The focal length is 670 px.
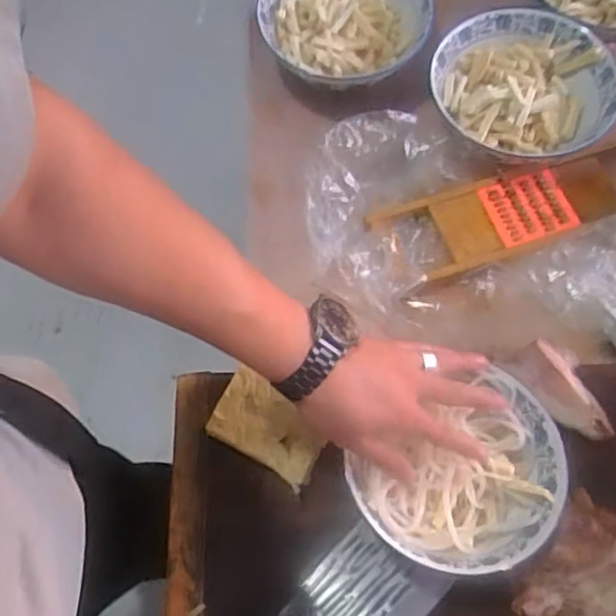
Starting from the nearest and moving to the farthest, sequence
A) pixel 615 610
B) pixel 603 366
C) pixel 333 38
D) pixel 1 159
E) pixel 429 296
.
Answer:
pixel 1 159, pixel 615 610, pixel 603 366, pixel 429 296, pixel 333 38

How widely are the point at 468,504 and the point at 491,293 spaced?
262 millimetres

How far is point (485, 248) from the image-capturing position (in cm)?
76.0

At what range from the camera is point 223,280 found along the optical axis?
44.7 cm

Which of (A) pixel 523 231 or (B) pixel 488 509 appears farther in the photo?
(A) pixel 523 231

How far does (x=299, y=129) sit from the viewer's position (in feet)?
2.861

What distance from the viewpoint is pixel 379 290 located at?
696mm

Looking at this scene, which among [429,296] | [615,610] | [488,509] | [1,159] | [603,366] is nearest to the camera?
[1,159]

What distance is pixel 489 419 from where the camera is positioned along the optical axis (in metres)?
0.607

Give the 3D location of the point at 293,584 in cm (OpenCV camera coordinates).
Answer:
(-1.3, 24.6, 59.5)

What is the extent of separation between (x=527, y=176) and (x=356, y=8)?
31.6cm

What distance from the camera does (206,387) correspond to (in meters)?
0.681

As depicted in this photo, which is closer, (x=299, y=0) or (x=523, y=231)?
(x=523, y=231)

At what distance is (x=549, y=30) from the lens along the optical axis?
0.835 m

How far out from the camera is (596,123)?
0.768 meters

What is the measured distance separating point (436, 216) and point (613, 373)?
10.03 inches

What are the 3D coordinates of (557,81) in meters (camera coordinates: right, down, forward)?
(0.306, -0.278, 0.830)

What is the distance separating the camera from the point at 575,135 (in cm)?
78.8

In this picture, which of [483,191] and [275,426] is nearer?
[275,426]

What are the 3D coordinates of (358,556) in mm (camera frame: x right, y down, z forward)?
(45, 222, 602)

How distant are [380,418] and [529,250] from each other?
1.107ft

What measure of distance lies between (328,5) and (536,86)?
29.2cm

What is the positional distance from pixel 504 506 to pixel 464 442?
0.299 feet
